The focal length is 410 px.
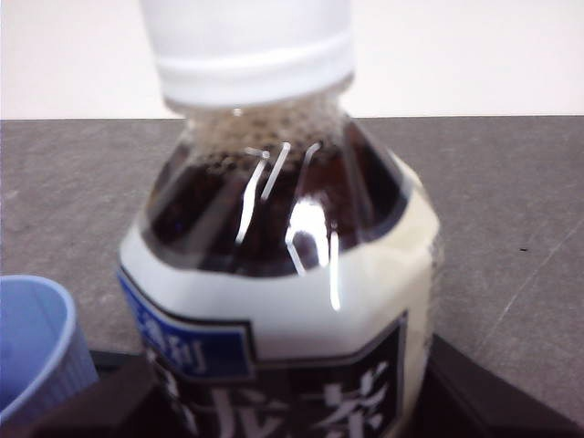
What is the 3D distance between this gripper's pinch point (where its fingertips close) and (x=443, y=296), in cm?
18.7

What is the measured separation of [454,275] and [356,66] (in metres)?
0.329

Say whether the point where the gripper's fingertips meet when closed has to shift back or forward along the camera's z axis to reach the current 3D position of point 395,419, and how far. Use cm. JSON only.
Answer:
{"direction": "back", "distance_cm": 5.0}

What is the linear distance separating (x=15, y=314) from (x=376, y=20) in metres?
0.474

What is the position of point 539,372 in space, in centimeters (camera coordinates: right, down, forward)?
(13.3, 8.6, 22.8)

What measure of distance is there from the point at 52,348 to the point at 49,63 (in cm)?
55.6

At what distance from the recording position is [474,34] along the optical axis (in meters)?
0.485

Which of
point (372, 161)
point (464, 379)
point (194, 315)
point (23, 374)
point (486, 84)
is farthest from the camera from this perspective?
point (486, 84)

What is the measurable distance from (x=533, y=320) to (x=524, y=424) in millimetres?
224

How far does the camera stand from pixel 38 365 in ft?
0.596

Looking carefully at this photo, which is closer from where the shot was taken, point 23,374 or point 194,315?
point 194,315

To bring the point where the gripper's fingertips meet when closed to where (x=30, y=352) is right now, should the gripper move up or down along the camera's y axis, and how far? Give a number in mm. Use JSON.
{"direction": "down", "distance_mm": 29}

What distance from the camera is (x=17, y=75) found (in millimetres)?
603

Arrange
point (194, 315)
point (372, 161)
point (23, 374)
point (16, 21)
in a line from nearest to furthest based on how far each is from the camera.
point (194, 315) < point (372, 161) < point (23, 374) < point (16, 21)

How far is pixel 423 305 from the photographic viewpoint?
0.237 ft

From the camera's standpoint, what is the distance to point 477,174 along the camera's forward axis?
1.367ft

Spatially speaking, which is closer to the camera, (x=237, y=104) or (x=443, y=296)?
(x=237, y=104)

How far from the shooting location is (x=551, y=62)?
489 mm

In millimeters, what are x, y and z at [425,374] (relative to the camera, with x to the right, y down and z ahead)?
(26, 32, 84)

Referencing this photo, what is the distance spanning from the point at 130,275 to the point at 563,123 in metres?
0.576

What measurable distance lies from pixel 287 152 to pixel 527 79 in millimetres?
543

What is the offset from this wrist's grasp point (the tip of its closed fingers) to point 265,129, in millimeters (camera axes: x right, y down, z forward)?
(-10, -54, -9)

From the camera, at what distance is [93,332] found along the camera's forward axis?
27.8cm

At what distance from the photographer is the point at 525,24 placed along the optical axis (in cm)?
47.1

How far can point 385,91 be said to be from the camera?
0.537m

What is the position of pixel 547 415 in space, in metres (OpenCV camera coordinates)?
(0.041, 0.033, 0.068)

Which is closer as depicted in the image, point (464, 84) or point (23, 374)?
point (23, 374)
